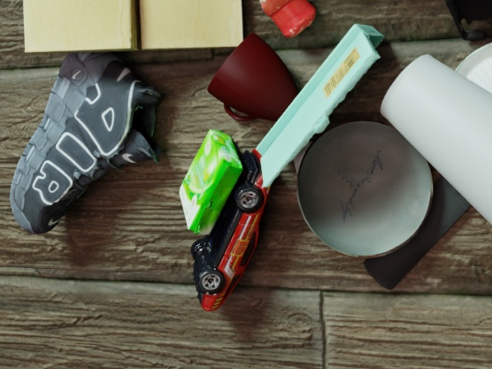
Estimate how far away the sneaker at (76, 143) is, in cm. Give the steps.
Opposite edges: (117, 57), (38, 234)
Actual size across the line of sight ≈ 24.1 cm
Size in pixels = √((117 - 38)² + (234 - 57)²) = 194 px
Focal length ≈ 810 px
Distance = focal length · actual size / size in pixels = 810 · 24.1 / 194 = 100.6 cm
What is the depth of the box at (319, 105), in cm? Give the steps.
Opposite edges: (382, 34), (261, 187)
Actual size across the line of sight ≈ 21.2 cm
Size in pixels = √((382 - 261)² + (187 - 34)²) = 195 px
Distance = focal length · actual size / size in pixels = 810 · 21.2 / 195 = 88.1 cm
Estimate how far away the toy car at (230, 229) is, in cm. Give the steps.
Opposite edges: (255, 150), (205, 310)
Actual size across the line of sight ≈ 19.8 cm
Size in pixels = √((255 - 205)² + (310 - 150)²) = 168 px
Distance = focal length · actual size / size in pixels = 810 · 19.8 / 168 = 95.5 cm
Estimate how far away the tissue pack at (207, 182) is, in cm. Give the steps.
Opposite edges: (231, 138), (186, 225)
Actual size across the line of sight ≈ 11.5 cm
Size in pixels = √((231 - 186)² + (225 - 138)²) = 98 px
Distance = focal length · actual size / size in pixels = 810 · 11.5 / 98 = 95.1 cm
